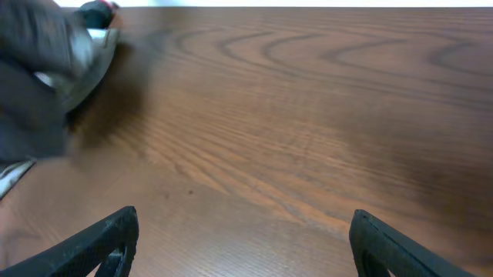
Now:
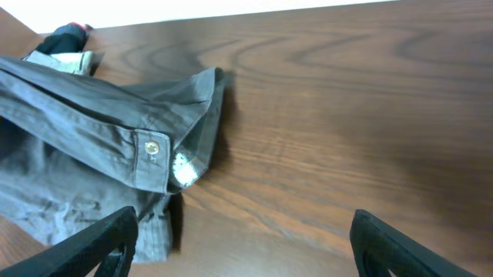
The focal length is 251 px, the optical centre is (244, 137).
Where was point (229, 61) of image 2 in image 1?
[260, 52]
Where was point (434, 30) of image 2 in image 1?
[472, 41]
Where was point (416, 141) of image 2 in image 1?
[444, 147]
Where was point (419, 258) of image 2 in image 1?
on the gripper
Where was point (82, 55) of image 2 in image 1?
[107, 32]
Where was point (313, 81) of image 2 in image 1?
[344, 79]
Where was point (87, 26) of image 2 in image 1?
[113, 4]
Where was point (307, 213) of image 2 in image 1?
[332, 206]
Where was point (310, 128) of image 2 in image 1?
[338, 125]
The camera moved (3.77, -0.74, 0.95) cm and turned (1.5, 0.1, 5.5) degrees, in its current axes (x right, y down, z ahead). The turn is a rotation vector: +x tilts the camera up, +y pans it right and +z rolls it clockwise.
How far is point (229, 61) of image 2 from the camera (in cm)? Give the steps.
Same point in image 1: (260, 52)
Lens distortion: small
Without the rotation = (260, 52) rotated by (-1.5, -0.1, -5.5) degrees = (252, 58)
Parallax in x = 252 - 229 = 23 px
Pixels from centre = 252 - 244 = 8 px
Depth = (focal length * move right - pixels from centre * move ahead) / parallax = (251 * 3.77 - 8 * 0.95) / 23 = (946.27 - 7.6) / 23 = 938.67 / 23 = 40.8 cm
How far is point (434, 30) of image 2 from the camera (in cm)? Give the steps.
Same point in image 1: (472, 41)
Lens distortion: small
Without the rotation = (472, 41) rotated by (-1.5, -0.1, -5.5) degrees = (459, 28)
Parallax in x = 459 - 434 = 25 px
Pixels from centre = 459 - 244 = 215 px
Depth = (focal length * move right - pixels from centre * move ahead) / parallax = (251 * 3.77 - 215 * 0.95) / 25 = (946.27 - 204.25) / 25 = 742.02 / 25 = 29.7 cm
